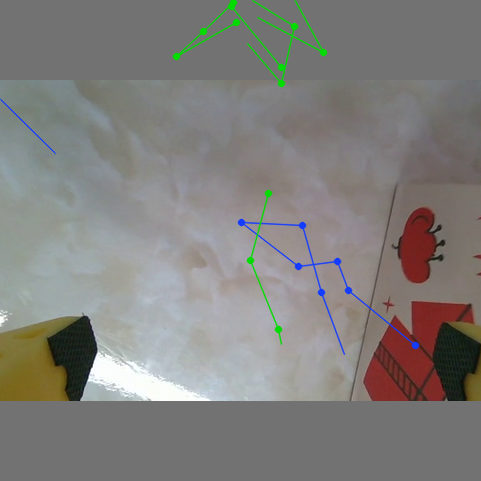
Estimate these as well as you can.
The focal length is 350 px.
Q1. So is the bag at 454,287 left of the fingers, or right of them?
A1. right

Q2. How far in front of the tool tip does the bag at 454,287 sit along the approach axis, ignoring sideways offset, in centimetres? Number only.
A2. 5.0

